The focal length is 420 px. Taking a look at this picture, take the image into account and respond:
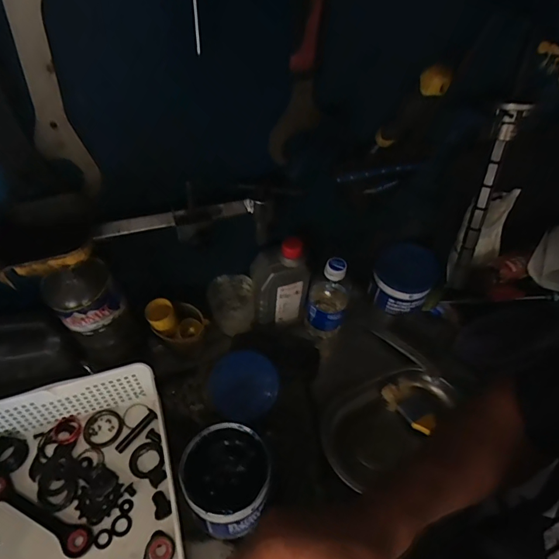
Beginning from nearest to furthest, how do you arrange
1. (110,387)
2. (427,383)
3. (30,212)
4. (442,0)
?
1. (442,0)
2. (30,212)
3. (110,387)
4. (427,383)

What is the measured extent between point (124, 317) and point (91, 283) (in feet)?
0.278

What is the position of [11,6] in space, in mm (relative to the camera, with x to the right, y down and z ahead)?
(-212, -216, 330)

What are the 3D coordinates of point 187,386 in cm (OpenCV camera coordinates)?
(-13.7, 16.0, 62.0)

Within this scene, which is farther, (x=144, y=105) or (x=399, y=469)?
(x=399, y=469)

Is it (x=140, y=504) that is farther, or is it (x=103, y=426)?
(x=103, y=426)

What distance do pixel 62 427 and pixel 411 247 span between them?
587 mm

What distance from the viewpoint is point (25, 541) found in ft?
1.565

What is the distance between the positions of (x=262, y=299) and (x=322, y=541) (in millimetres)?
375

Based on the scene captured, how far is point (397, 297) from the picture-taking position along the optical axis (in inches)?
26.65

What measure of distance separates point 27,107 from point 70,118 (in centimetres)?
3.7

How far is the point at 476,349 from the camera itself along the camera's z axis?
0.631 m

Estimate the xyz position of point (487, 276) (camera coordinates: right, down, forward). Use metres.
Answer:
(0.337, -0.005, 0.674)

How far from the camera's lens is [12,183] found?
411 millimetres

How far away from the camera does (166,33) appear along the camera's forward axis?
37.6 cm

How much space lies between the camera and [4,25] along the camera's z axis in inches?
13.25

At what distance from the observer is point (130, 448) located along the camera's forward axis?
542 millimetres

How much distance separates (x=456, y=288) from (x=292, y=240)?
0.307 meters

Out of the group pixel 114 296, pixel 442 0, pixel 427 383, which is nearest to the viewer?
pixel 442 0

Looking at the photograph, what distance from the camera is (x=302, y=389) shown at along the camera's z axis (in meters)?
0.627

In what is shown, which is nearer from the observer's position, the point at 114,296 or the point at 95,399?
the point at 114,296

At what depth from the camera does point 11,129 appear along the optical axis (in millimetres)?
374

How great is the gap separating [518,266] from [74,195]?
2.142 ft
